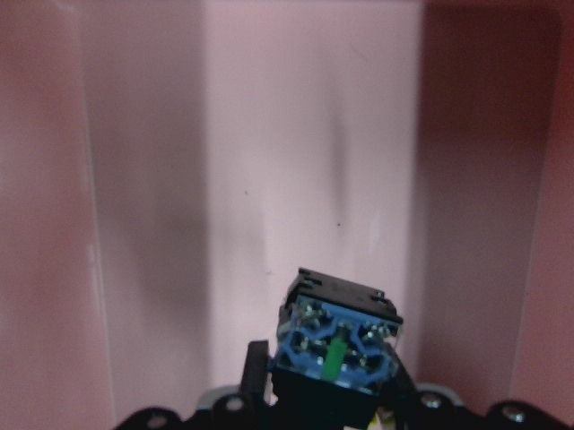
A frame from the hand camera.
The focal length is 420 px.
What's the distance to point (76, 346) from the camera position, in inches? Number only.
7.7
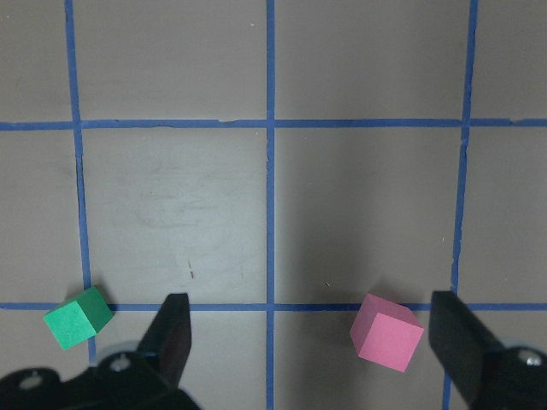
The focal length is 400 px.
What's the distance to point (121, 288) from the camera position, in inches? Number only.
20.4
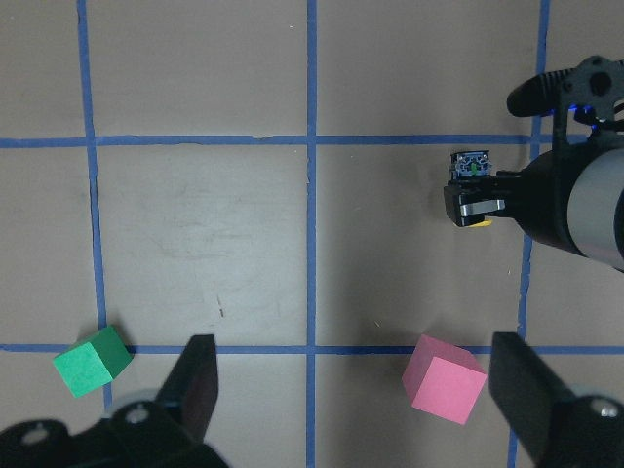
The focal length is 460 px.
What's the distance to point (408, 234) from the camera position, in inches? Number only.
19.7
